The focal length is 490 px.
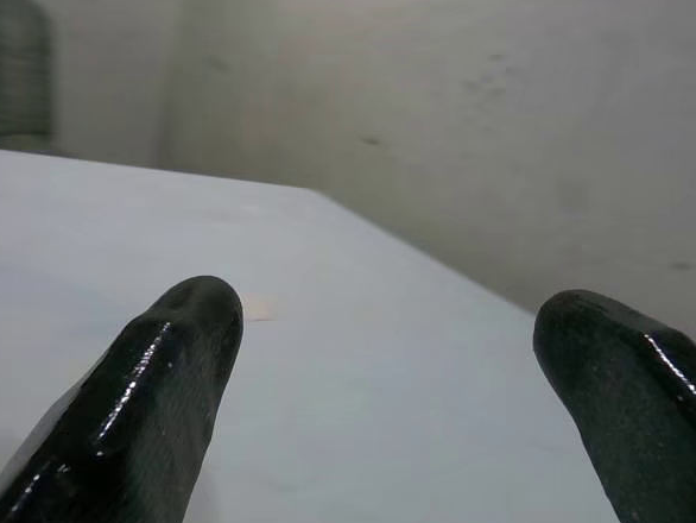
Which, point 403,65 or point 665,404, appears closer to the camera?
point 665,404

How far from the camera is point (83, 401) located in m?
0.06

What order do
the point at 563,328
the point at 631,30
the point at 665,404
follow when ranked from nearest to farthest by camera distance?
the point at 665,404
the point at 563,328
the point at 631,30

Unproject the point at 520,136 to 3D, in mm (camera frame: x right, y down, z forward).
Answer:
(303, -219, 834)

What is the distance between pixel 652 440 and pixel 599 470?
0.051 feet

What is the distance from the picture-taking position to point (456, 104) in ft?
2.98

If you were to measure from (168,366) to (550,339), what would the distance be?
0.234 ft

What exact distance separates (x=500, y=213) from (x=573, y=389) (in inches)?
32.18

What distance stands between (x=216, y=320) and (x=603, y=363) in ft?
0.22

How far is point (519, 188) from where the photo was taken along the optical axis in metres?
0.84

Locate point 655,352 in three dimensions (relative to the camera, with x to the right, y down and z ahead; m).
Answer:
(0.045, 0.013, 0.069)

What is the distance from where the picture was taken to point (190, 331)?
76 millimetres

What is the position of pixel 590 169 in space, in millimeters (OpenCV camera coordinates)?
(407, -154, 792)

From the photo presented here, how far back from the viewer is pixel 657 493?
0.218 ft

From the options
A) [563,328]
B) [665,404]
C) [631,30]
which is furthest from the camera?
[631,30]

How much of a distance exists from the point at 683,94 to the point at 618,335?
0.92 metres

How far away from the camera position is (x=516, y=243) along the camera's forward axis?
84.7 cm

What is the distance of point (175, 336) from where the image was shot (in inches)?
2.84

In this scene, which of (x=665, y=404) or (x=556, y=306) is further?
(x=556, y=306)

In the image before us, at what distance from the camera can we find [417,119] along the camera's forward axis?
0.97m

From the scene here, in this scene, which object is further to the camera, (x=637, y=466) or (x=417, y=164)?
(x=417, y=164)

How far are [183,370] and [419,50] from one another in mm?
992

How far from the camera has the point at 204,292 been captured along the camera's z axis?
9.2 cm
